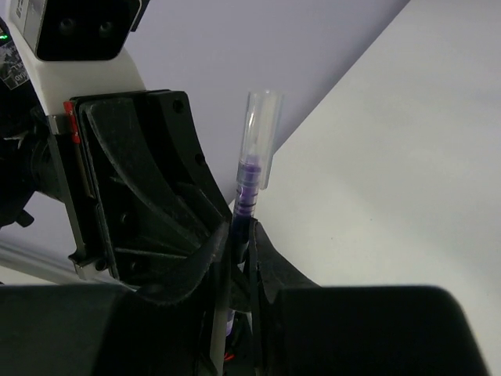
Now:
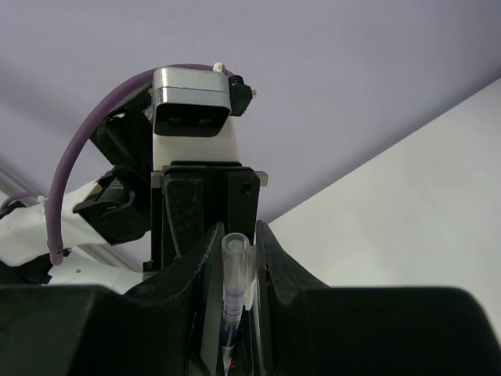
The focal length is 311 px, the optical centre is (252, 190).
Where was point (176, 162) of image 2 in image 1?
moved
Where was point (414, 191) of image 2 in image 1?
[386, 110]
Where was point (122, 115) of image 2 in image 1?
moved
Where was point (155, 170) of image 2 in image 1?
moved
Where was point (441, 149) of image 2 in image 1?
[404, 56]
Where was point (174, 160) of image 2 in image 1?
moved
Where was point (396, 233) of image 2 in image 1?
[377, 160]
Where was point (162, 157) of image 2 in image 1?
moved
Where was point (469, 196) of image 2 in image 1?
[448, 94]
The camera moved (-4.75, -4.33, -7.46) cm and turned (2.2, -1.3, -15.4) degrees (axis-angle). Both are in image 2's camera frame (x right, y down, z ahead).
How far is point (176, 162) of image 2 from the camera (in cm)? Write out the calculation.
Match in image 1: it moved, so can't triangulate
Estimated depth ≈ 20.0 cm
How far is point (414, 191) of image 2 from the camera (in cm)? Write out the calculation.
Match in image 1: (386, 110)
Lens distortion: small
With the camera's turn undone = (386, 110) rotated by (-2.2, 1.3, 15.4) degrees = (408, 161)
Disparity in y = 161 − 191 = -30 px
Pixels from centre = 161 − 190 = -29 px
Depth = (focal length × move down − pixels from centre × move ahead) / disparity = (311 × (-4.33) − (-29) × (-7.46)) / (-30) = (-1346.63 − 216.34) / (-30) = -1562.97 / (-30) = 52.1 cm
